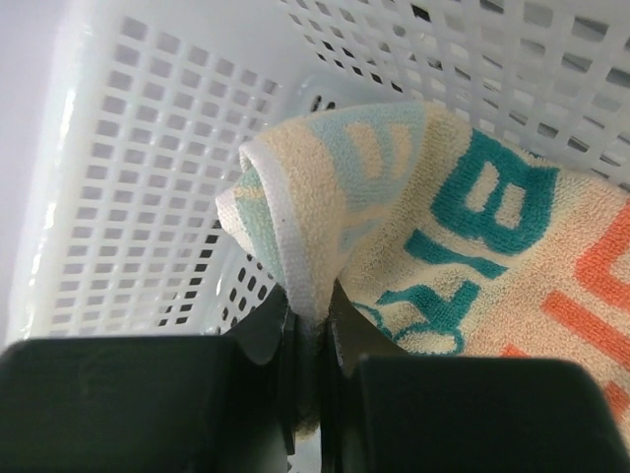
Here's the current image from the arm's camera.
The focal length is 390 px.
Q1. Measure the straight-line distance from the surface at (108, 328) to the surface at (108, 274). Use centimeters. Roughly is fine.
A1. 4 cm

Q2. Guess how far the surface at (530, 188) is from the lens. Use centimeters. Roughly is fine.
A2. 15 cm

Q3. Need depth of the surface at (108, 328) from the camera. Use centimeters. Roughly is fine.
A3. 21 cm

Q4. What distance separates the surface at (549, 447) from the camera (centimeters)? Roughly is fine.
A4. 3 cm

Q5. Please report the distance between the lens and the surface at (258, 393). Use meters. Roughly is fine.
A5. 0.05 m

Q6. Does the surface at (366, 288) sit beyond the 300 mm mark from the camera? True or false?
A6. False

